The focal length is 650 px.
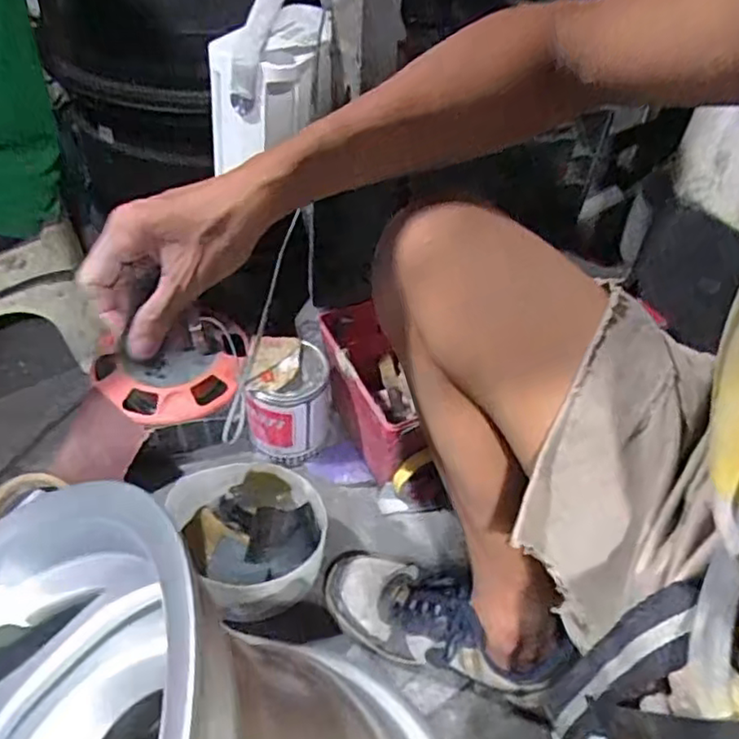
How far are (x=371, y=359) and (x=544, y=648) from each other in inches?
15.97

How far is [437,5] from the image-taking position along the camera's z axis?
992 mm

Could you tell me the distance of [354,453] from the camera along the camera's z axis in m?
0.846

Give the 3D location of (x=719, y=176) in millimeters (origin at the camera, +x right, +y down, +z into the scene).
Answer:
(377, -208, 692)

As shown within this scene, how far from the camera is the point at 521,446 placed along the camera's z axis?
1.652 feet

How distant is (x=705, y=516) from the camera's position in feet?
1.300

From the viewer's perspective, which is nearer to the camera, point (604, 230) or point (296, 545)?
point (296, 545)

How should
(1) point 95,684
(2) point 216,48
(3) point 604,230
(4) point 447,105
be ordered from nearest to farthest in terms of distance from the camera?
(1) point 95,684 < (4) point 447,105 < (2) point 216,48 < (3) point 604,230

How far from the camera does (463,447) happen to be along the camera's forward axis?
503mm

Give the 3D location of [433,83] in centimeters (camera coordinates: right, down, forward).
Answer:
(4.1, -18.5, 41.1)

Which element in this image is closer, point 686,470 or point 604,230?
point 686,470

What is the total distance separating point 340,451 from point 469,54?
21.25 inches

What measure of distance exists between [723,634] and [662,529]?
0.268 ft

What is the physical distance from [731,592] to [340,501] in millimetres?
492

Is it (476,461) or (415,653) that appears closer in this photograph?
(476,461)

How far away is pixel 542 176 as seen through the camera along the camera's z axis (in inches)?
32.63

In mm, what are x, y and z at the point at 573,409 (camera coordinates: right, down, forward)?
(138, 27, 443)

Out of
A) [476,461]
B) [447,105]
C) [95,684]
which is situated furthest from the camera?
[476,461]

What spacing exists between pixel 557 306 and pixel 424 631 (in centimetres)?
35.6

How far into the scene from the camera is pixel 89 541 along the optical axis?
1.400ft

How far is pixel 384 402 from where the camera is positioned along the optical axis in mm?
889

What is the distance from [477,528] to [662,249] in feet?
1.621

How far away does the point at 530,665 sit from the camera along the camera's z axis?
595 mm
